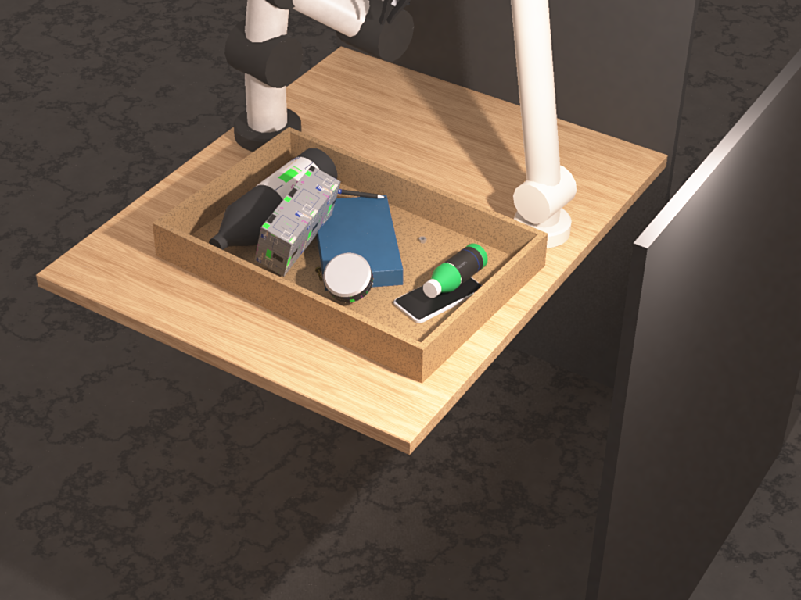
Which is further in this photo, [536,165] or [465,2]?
[465,2]

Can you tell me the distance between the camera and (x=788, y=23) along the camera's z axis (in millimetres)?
4927

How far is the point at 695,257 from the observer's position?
219.0 cm

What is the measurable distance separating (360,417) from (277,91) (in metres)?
0.837

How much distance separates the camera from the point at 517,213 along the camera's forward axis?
2.900m

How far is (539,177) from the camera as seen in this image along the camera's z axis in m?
2.803

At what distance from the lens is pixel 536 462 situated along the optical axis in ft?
11.071

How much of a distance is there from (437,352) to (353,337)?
15.1 cm

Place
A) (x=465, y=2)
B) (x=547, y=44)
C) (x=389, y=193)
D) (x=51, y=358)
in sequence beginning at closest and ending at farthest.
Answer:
(x=547, y=44), (x=389, y=193), (x=465, y=2), (x=51, y=358)

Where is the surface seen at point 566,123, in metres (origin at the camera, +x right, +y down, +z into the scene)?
(0.349, -0.372, 3.213)

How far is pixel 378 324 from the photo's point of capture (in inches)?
101.55

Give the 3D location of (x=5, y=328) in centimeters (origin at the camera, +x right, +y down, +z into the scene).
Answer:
(-95.6, 6.9, 370.6)

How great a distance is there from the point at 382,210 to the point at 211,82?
6.084 feet

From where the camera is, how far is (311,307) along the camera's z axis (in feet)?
8.684

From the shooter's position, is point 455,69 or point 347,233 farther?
point 455,69

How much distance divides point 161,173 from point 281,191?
1.442 m

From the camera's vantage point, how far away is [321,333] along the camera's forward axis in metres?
2.669

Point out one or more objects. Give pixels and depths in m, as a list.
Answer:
- phone (436,305): 2.722 m
- box (363,237): 2.827 m
